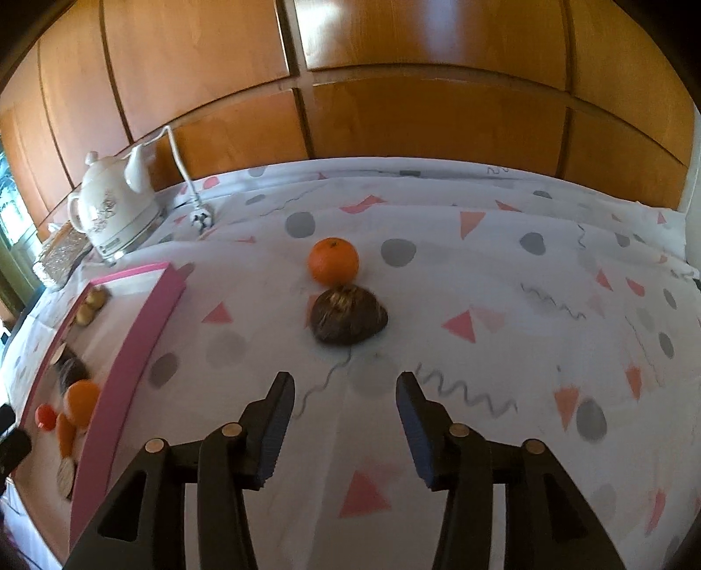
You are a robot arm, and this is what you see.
The camera sees the pink tray at <131, 350> at a depth of 15.6 centimeters.
As for the rough brown tuber at <348, 316> and the surface at <211, 448>, the farther away is the rough brown tuber at <348, 316>.
In camera coordinates, the glossy small orange at <332, 260> has a depth of 19.2 centimeters.
Along the camera's viewing axis, the surface at <538, 176> is 27.8 centimeters out.
The depth at the surface at <184, 340> is 18.6 centimeters.
